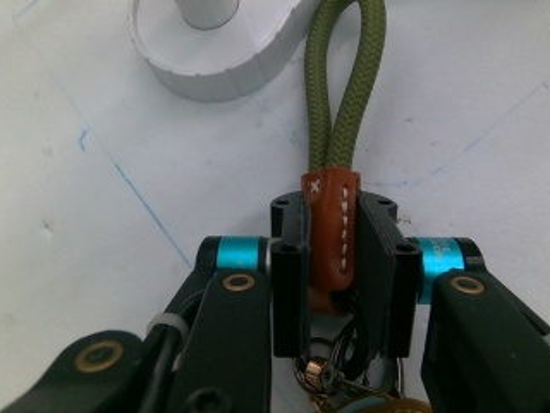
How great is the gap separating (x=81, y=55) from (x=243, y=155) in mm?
82

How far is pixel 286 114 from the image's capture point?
0.424 ft

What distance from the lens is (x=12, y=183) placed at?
0.475ft

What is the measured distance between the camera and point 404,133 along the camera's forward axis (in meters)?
0.120

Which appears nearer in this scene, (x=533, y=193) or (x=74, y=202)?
(x=533, y=193)

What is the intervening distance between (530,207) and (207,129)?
0.107m

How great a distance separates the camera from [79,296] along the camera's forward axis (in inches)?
5.11

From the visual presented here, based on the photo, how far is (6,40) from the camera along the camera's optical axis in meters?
0.161

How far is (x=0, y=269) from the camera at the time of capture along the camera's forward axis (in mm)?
138

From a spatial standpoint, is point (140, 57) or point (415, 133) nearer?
point (415, 133)

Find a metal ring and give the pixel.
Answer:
[320,376]

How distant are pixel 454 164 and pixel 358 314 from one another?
60mm

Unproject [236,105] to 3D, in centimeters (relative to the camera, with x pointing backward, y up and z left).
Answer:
(-13.4, 3.6, 1.4)

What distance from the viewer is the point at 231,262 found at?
0.081 metres

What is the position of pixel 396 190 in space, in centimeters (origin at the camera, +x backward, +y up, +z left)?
(-11.6, 0.5, -3.8)

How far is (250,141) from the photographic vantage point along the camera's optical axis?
130mm

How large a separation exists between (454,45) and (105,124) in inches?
5.03
